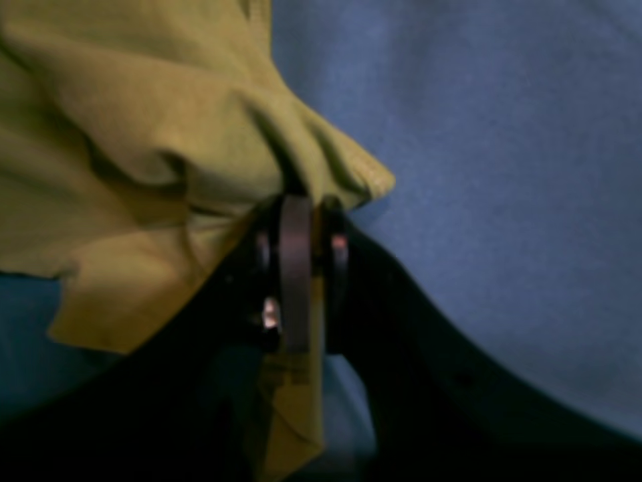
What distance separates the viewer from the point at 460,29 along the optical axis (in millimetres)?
116

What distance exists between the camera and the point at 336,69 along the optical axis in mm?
127

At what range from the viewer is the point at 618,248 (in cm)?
10.3

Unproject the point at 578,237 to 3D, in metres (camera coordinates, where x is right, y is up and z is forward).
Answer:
(0.073, 0.001, 0.106)

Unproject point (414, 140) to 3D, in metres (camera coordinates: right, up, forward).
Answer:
(0.030, 0.032, 0.119)

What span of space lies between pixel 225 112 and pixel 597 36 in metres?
0.109

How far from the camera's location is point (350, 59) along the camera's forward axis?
12.6 cm

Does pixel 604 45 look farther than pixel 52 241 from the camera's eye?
No

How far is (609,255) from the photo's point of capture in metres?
0.104

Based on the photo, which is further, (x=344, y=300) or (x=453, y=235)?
(x=453, y=235)

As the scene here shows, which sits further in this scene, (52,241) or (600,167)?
(52,241)

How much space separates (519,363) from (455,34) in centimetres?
10.2

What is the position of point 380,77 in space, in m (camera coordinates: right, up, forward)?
(0.020, 0.054, 0.123)

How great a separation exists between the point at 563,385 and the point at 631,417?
18mm

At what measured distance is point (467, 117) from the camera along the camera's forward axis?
0.377 ft

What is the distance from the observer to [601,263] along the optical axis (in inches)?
4.10

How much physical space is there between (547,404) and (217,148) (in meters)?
0.097

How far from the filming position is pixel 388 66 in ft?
0.400

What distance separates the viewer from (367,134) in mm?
123

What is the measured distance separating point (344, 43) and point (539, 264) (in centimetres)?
9.6
